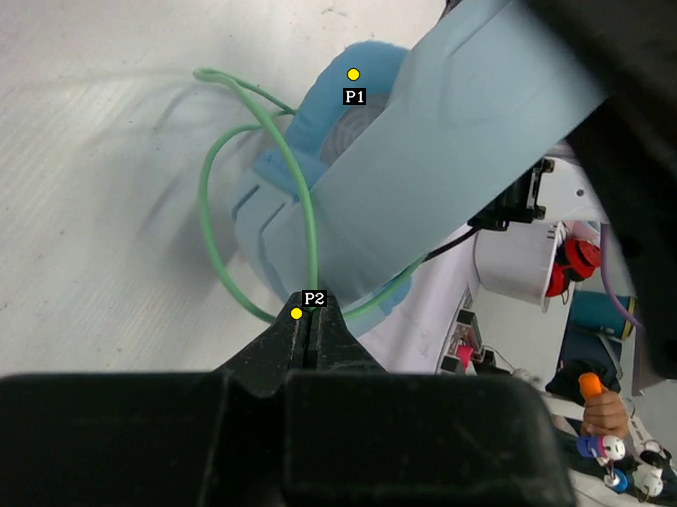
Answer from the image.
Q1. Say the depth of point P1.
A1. approx. 23.7 cm

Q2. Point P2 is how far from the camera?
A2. approx. 12.1 cm

